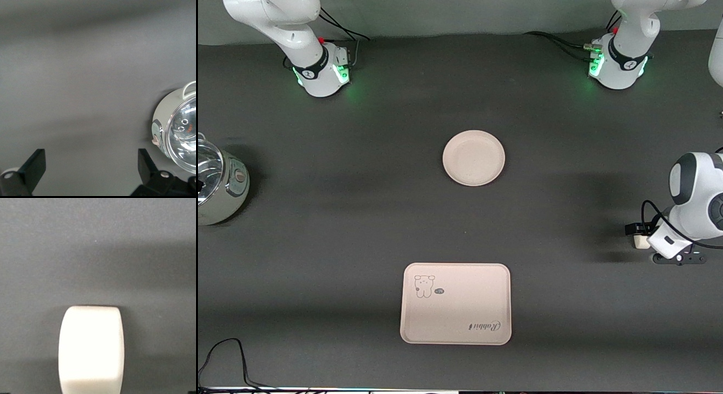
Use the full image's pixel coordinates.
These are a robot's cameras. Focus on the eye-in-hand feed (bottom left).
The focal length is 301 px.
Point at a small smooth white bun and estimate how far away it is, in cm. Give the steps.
Pixel: (92, 354)
Opposite edges: (58, 355), (124, 355)
Span in pixels = 124 - 58 = 66 px
Physical span ≈ 3.8 cm
Depth = focal length · physical span / span in pixels = 301 · 3.8 / 66 = 17.3 cm
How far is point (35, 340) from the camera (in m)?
0.205
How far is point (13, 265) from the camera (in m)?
0.191
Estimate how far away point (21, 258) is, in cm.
18.9
